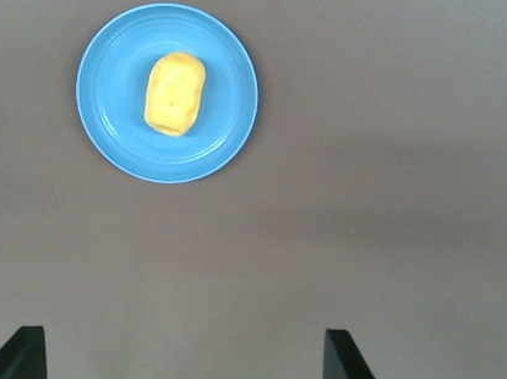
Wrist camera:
(1) Which way should you move, and how far in each direction, so you point directly at the plate at (121, 55), in centimetres? Count left and up as positive.
Solution: [9.6, 14.0]
(2) Compute the distance along the gripper's forward axis from the finger tips to the plate at (121, 55). (Unit: centimetres)
Solution: 38.1
